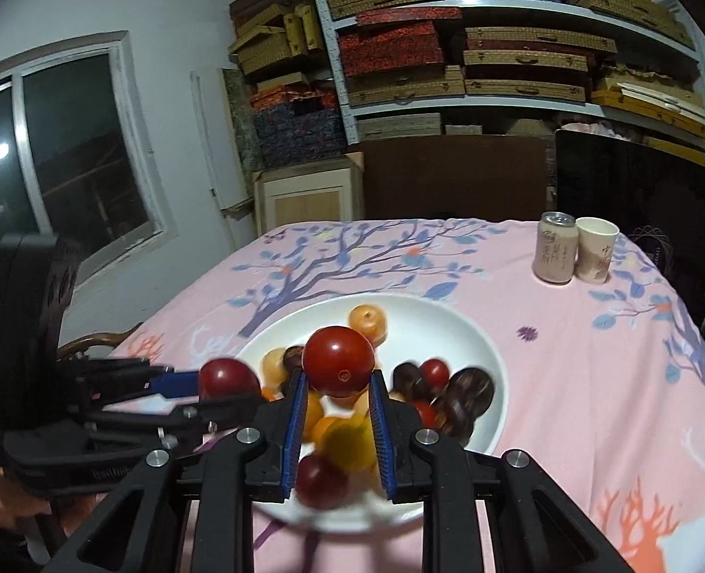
Report the depth value at the spot at pixel [306, 140]. (in millimeters) Its depth is about 1499 mm.
Distance between the spot at pixel [339, 98] and the spot at pixel [572, 417] please
(in millimeters) 1487 mm or so.
What's the z-distance of the spot at pixel [246, 257] from the camera? (in millimeters) It's about 618 mm away.
Next, the distance between the spot at pixel [131, 248] and the spot at pixel [592, 300]. (in millimeters) About 1607 mm, straight-line.
Estimate how far from the lens the spot at pixel [117, 202] is. (in millimeters) Roughly 1066 mm.
Which one's nearer, the spot at pixel [572, 417] or the spot at pixel [131, 248]? Going with the spot at pixel [572, 417].
Estimate how far from the lens the spot at pixel [592, 300] is. (in millimeters) Close to 319 mm.
How far off is the spot at pixel [339, 98] from whoever took this picture? (in millimeters) That's 1254 mm.
